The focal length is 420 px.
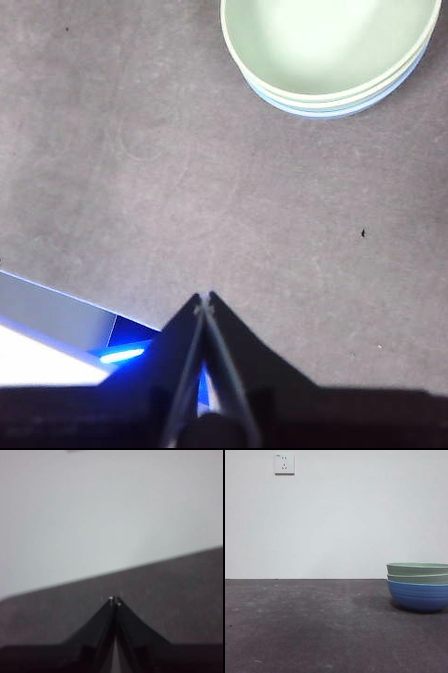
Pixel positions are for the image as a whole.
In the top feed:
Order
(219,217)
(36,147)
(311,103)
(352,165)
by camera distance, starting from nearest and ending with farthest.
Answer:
(311,103), (352,165), (219,217), (36,147)

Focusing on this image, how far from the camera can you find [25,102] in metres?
0.429

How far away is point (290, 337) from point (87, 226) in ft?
0.702

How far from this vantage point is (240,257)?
1.187ft

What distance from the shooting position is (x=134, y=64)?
39.9cm

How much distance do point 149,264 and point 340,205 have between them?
175 mm

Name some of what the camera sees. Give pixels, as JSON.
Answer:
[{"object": "blue light", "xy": [124, 356]}]

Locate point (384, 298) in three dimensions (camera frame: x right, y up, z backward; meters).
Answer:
(0.123, -0.058, -0.330)

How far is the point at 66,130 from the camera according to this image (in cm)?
41.3

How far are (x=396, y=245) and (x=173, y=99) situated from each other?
0.750 ft

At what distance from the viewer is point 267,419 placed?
63 mm

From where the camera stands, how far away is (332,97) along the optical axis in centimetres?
27.4

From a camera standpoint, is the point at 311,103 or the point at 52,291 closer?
the point at 311,103

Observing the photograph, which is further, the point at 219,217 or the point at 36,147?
the point at 36,147

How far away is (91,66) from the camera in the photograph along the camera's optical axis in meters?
0.410

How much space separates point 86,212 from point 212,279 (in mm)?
141

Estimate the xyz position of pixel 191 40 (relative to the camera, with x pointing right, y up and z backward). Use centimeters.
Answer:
(-3.0, 16.8, -38.6)

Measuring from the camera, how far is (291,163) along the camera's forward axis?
1.168 feet
